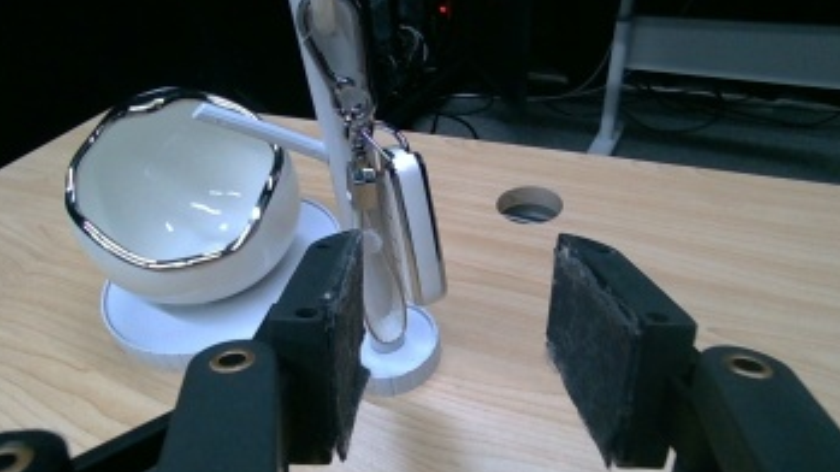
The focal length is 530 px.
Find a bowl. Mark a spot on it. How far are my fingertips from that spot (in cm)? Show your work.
Where the fingertips would meet: pixel (456, 287), depth ≈ 11.2 cm
Bowl: pixel (181, 189), depth ≈ 35.9 cm
Ahead = object depth - fingertip depth = 35.9 - 11.2 = 24.7 cm
Right of the fingertips ≈ -17.0 cm
Down from the fingertips ≈ -5.3 cm
Total distance = √(ahead² + right² + down²) = √(24.7² + (-17.0)² + (-5.3)²) = 30.4 cm
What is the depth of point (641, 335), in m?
0.073
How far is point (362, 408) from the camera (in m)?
0.280
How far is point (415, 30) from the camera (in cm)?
184.3
